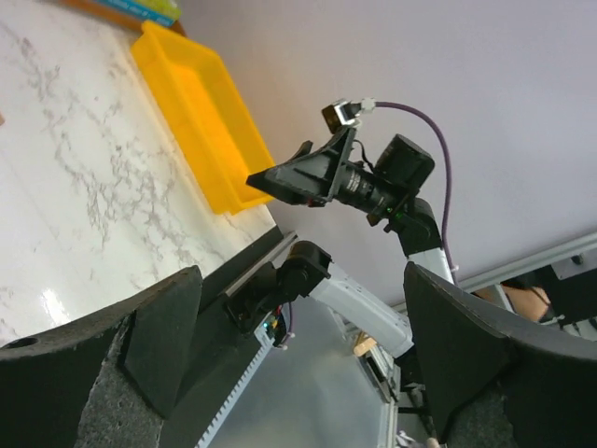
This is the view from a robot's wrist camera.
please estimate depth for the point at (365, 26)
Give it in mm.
792 millimetres

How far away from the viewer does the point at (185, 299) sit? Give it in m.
0.129 metres

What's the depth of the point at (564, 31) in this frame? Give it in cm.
70.6 centimetres

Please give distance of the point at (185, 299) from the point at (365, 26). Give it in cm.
82.5 centimetres

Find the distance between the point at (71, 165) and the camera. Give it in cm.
44.7 centimetres

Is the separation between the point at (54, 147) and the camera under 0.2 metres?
no

